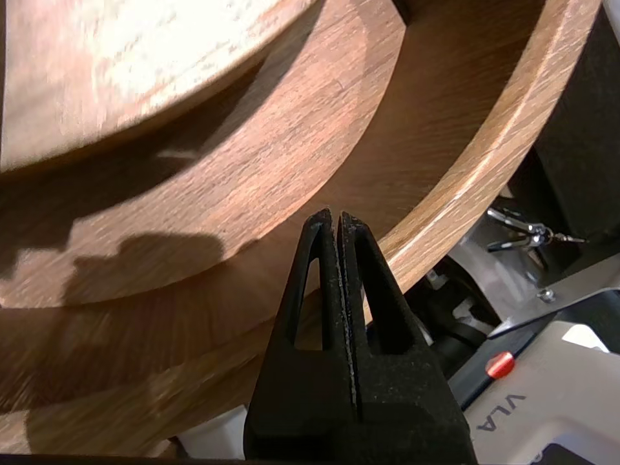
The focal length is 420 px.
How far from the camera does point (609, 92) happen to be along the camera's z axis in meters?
0.50

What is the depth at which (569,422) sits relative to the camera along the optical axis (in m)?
0.21

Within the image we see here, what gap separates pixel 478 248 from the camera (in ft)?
1.59

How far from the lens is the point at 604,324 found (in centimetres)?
26.3

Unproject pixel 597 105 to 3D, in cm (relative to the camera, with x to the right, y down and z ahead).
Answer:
(35.4, -15.7, 52.3)

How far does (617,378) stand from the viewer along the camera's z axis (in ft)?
0.70

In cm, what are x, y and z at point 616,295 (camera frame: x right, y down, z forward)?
(19.0, 3.9, 26.1)

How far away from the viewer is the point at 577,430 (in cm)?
20.9

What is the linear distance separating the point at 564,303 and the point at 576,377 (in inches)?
2.50

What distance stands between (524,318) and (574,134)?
39.8 centimetres

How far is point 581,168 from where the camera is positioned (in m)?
0.59

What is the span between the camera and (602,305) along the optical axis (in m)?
0.27

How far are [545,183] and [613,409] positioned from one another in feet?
1.77

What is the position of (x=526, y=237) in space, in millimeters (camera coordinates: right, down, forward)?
(192, 4, 375)

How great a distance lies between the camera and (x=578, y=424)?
210 mm
